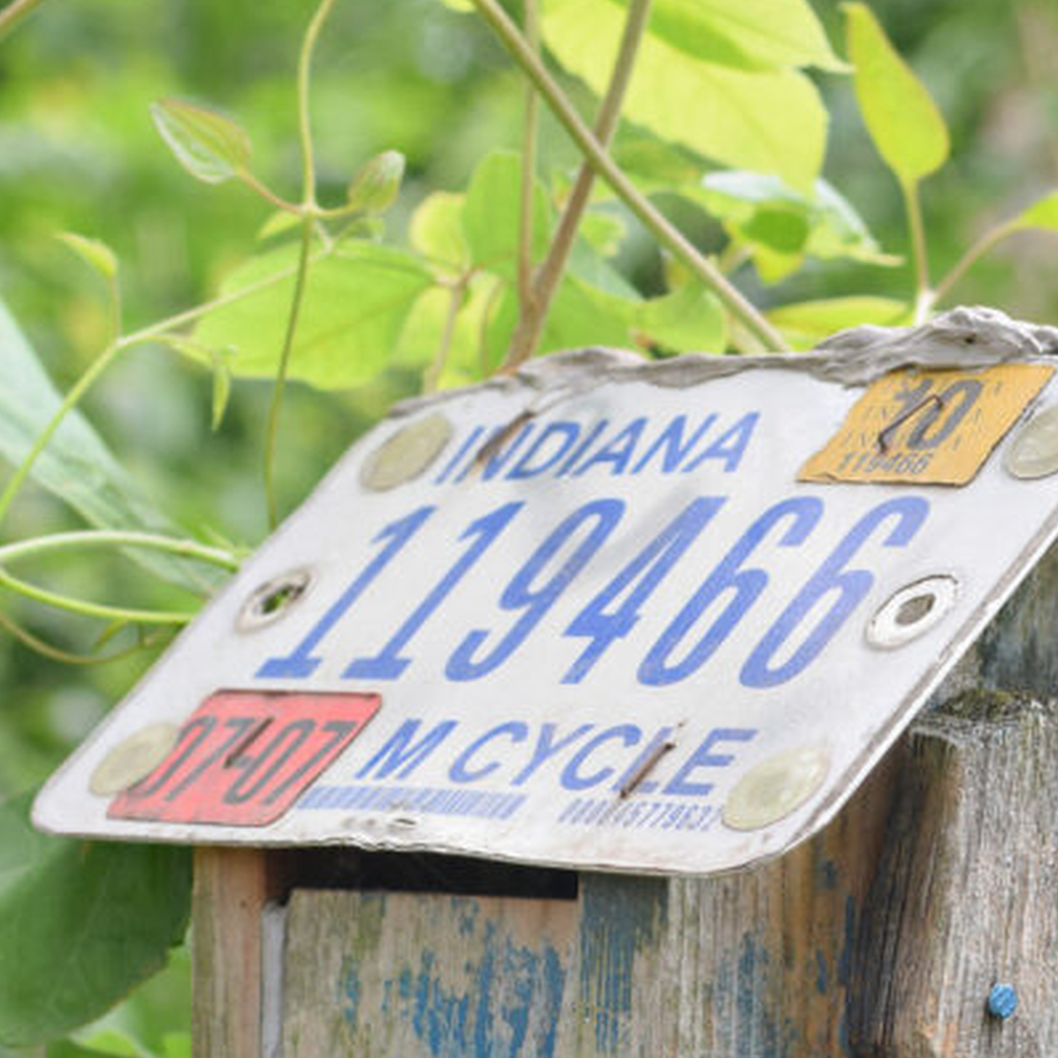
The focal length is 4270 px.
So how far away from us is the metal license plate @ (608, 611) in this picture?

about 63.3 cm

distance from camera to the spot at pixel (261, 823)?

about 64.0 cm

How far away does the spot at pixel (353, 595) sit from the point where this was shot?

about 67.7 cm

